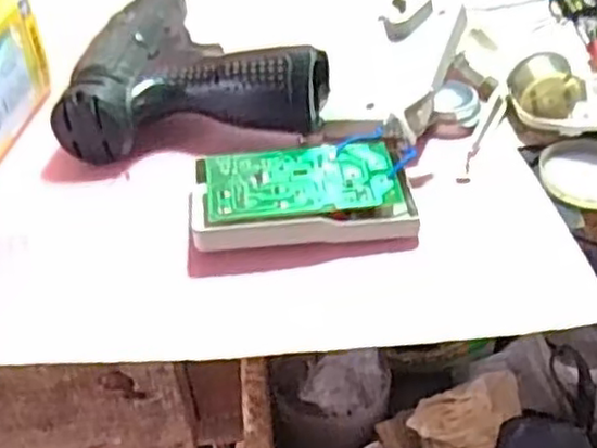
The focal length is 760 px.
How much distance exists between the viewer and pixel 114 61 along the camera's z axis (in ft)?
1.468

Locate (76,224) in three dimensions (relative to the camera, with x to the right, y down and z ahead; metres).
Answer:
(-0.118, 0.000, 0.404)

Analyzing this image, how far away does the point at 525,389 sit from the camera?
0.494m

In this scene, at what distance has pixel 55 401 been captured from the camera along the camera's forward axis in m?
0.469

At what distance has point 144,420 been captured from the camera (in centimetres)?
49.6

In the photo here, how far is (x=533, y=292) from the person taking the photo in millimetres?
356

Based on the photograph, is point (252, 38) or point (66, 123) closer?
point (66, 123)

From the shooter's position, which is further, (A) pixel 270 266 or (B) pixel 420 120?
(B) pixel 420 120

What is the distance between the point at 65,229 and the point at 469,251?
0.210m

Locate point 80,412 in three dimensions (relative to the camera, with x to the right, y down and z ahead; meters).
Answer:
(-0.138, 0.120, 0.477)

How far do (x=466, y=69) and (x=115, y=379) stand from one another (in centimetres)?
29.1

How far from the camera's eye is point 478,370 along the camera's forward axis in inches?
20.23

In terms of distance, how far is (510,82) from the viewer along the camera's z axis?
1.516 feet

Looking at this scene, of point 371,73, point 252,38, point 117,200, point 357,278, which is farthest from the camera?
point 252,38

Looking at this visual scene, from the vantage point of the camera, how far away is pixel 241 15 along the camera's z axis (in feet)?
1.779

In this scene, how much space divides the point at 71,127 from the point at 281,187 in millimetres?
128

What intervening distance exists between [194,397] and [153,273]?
7.90 inches

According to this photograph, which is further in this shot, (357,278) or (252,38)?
(252,38)

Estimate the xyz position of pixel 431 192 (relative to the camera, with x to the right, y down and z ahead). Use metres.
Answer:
(0.073, -0.017, 0.417)

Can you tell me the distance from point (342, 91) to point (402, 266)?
13.2cm

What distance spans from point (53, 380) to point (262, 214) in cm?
18.2

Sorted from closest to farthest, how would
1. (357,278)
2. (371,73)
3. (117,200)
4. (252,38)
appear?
(357,278) < (117,200) < (371,73) < (252,38)

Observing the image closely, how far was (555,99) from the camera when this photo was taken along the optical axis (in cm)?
44.4
